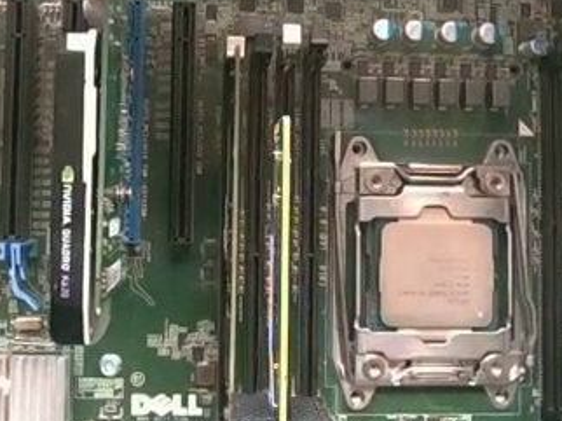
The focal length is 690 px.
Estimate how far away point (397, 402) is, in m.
0.262
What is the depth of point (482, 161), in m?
0.268
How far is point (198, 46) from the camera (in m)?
0.265
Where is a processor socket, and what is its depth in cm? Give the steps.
Position in the image: (433, 275)
Opposite edges: (429, 162), (435, 384)
Size in the image = sqrt((435 - 429)^2 + (384 - 162)^2) = 222 px
Physical size: about 8.3 cm
Depth = focal length * physical size / size in the image = 690 * 8.3 / 222 = 25.8 cm
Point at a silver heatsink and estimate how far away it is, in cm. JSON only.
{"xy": [7, 411], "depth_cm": 24.4}
